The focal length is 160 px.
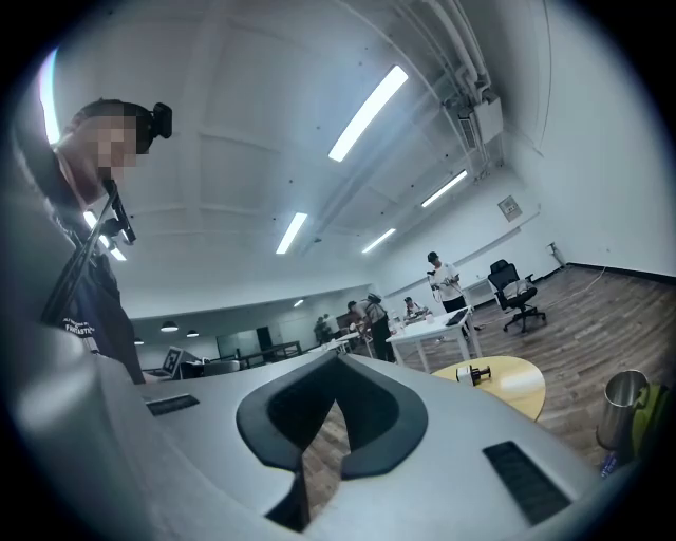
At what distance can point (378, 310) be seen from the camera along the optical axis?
3.050 m

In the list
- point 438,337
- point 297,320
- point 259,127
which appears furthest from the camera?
point 297,320

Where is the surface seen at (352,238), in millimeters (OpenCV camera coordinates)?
(522, -1025, 5367)

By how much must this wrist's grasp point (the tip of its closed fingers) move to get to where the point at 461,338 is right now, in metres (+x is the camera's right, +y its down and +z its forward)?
(1.156, 0.599, 1.086)

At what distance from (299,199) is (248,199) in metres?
1.082

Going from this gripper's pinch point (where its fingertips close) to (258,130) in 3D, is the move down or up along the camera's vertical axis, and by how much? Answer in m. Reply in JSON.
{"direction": "up", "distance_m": 2.120}

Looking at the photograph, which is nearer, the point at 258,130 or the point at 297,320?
the point at 258,130

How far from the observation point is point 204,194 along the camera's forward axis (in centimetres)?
241.9

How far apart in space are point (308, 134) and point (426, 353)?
4.506 meters

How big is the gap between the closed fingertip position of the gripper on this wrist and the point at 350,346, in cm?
491.0

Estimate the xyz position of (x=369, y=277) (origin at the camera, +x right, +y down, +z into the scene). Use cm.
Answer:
(135.2, 37.8, 661.4)

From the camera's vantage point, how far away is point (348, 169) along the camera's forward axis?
2956 millimetres

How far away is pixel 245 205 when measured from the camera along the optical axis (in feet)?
9.933

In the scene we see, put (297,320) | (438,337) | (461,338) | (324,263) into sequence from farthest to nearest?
(297,320) → (324,263) → (438,337) → (461,338)

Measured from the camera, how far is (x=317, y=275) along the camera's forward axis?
17.446ft

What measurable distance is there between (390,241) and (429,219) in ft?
5.456

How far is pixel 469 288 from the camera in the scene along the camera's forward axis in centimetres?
376.3

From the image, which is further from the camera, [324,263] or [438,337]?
[324,263]

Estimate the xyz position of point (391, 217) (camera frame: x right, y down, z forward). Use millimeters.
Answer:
(1563, -1473, 4349)

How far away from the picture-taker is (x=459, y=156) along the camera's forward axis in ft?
8.963

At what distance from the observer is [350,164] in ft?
9.356

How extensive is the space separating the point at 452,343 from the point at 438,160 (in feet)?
13.348

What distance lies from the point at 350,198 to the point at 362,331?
9.648 ft

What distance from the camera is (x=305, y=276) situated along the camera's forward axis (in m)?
5.059

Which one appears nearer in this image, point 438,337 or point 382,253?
point 438,337

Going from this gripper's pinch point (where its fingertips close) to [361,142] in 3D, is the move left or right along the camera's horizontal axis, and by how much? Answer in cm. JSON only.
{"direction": "right", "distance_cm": 45.6}

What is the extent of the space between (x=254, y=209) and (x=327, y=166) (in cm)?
184.3
